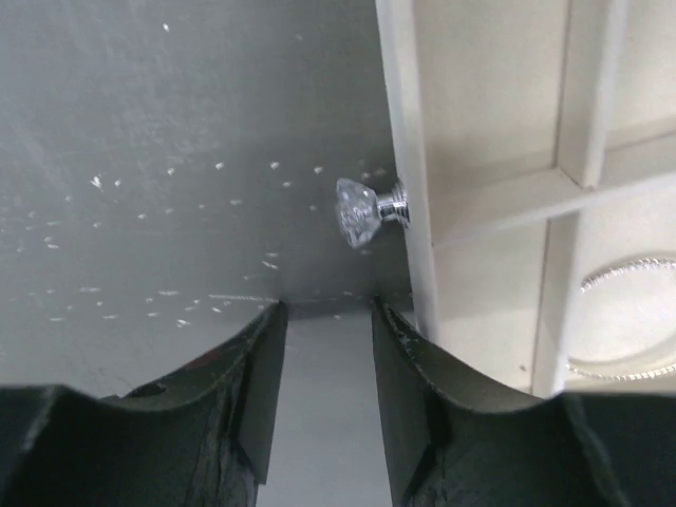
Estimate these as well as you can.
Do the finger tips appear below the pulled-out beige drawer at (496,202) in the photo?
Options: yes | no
yes
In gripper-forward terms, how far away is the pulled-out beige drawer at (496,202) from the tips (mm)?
5 millimeters
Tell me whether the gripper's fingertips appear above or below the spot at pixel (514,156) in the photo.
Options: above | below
below
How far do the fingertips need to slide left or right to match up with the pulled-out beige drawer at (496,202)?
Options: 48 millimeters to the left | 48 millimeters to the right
48 millimeters to the right
